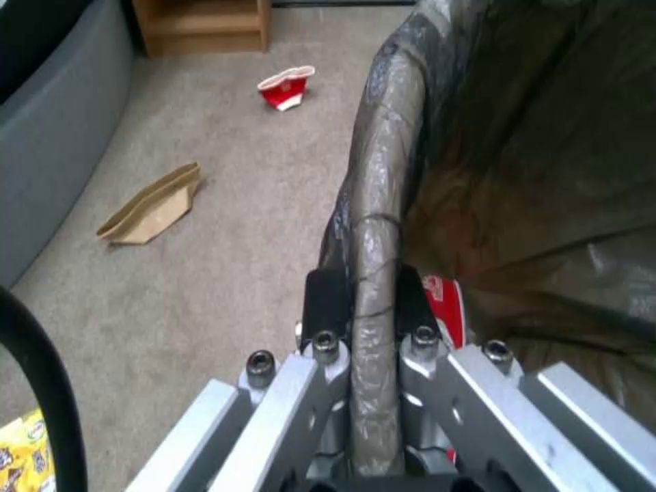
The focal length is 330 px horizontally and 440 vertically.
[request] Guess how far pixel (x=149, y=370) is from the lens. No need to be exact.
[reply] 54 cm
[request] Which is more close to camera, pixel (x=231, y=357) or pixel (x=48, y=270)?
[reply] Pixel (x=231, y=357)
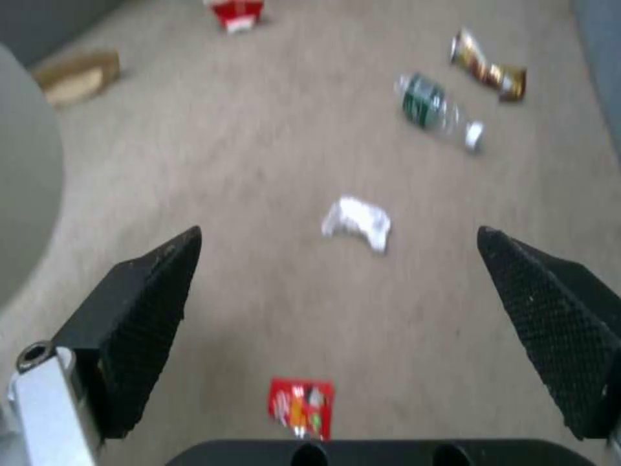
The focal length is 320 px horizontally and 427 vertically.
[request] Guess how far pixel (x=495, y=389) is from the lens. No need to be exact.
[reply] 35 cm
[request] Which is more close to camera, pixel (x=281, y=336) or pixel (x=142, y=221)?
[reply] Pixel (x=281, y=336)
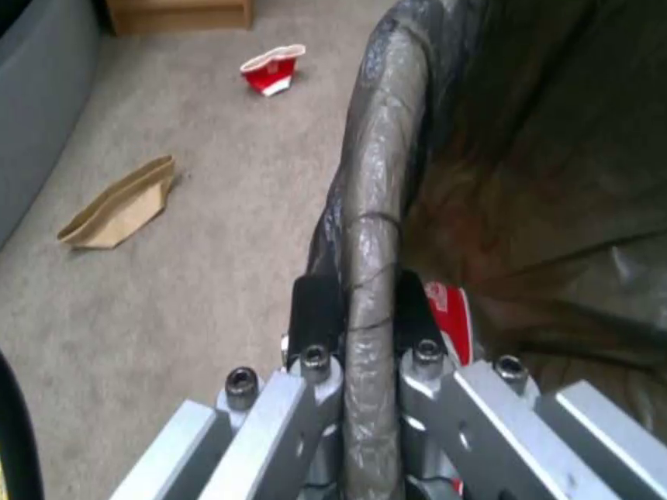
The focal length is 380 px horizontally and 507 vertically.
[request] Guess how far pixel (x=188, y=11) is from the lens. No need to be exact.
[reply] 109 cm
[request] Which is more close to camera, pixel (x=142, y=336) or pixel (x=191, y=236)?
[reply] Pixel (x=142, y=336)
